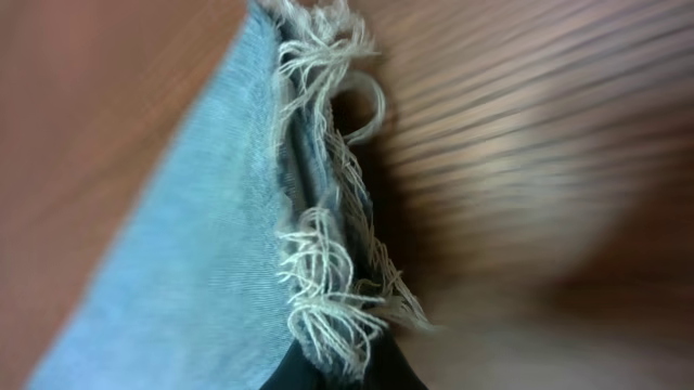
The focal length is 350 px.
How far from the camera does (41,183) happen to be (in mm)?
293

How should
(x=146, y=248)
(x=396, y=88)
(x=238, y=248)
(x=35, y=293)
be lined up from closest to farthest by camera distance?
1. (x=396, y=88)
2. (x=238, y=248)
3. (x=146, y=248)
4. (x=35, y=293)

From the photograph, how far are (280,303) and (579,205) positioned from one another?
111 mm

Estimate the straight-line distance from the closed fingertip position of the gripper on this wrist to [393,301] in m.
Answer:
0.023

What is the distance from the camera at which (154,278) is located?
0.198 m

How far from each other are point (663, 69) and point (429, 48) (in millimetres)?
51

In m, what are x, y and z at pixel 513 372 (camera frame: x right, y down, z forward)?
(0.047, 0.049, 0.096)

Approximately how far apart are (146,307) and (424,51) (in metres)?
0.208

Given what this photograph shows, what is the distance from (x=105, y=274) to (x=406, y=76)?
241mm

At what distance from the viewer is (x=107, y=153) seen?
217 millimetres

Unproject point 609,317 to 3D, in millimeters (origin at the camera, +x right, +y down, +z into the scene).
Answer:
(63, 29, 82)

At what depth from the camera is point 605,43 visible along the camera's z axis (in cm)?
7.6

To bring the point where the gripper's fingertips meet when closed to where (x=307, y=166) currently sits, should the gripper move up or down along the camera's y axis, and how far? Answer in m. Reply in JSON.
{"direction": "up", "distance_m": 0.044}

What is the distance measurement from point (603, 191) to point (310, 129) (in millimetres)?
80

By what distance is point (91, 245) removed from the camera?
0.251 meters

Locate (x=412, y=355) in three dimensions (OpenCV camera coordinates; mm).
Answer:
(22, 53, 114)

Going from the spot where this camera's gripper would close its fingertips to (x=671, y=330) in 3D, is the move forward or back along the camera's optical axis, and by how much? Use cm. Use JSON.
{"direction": "back", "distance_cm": 1.9}

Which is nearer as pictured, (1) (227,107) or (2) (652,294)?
(2) (652,294)

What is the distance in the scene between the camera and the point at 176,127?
0.171m

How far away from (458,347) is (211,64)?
14.3 cm

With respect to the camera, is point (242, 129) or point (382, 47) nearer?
point (382, 47)

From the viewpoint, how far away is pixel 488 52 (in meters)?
0.089

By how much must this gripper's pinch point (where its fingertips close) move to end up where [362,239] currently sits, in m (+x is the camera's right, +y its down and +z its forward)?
(0.006, -0.020, 0.015)

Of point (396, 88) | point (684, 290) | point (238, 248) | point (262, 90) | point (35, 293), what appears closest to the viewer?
point (684, 290)

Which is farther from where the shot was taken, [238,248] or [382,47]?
[238,248]

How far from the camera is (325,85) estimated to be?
0.114m

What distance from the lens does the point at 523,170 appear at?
0.088 m
